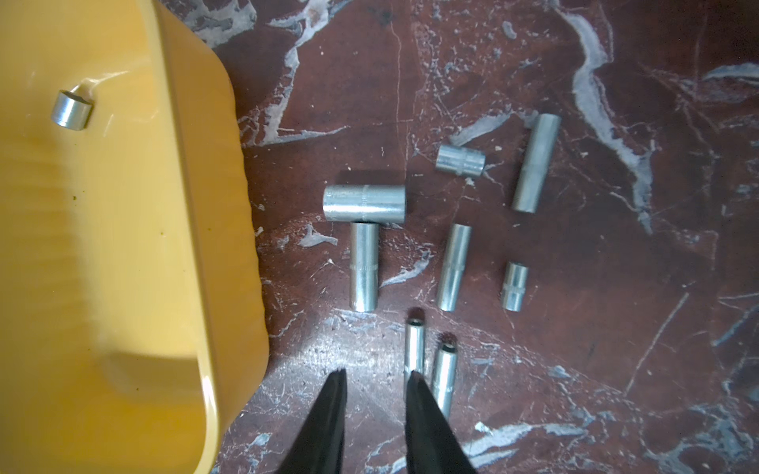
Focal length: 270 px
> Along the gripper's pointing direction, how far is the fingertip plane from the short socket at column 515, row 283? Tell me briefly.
Something like 0.057 m.
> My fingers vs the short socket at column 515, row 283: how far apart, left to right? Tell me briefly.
Close to 0.076 m right.
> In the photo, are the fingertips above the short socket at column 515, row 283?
No.
